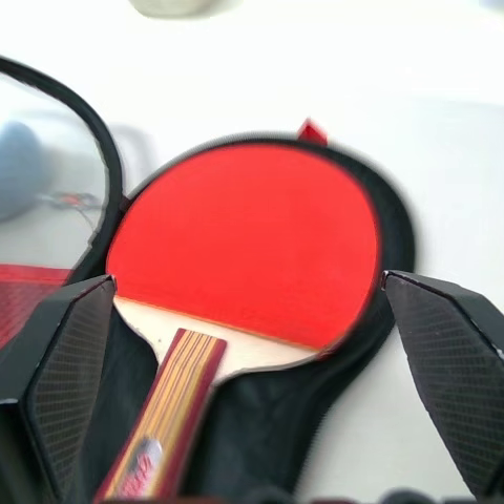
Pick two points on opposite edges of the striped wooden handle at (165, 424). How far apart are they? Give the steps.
Physical size ≈ 2.3 cm
Edge pixels: (141, 412), (192, 437)
Size in the image = sqrt((192 - 141)^2 + (437 - 412)^2) = 57 px
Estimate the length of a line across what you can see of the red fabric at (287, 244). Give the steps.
Physical size ≈ 14.6 cm
Edge pixels: (133, 201), (377, 269)
Size in the image = sqrt((377 - 133)^2 + (269 - 201)^2) = 253 px
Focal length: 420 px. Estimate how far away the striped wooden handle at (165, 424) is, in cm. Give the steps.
Distance = focal length * physical size / size in the image = 420 * 2.3 / 57 = 16.9 cm
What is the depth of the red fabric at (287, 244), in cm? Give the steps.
Distance = focal length * physical size / size in the image = 420 * 14.6 / 253 = 24.2 cm
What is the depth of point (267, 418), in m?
0.185
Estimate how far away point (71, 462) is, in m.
0.076
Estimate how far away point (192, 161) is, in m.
0.276
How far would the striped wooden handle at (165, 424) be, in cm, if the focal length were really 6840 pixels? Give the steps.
Distance = focal length * physical size / size in the image = 6840 * 2.3 / 57 = 276.0 cm
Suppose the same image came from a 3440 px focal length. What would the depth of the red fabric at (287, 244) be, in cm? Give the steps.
Distance = focal length * physical size / size in the image = 3440 * 14.6 / 253 = 198.5 cm
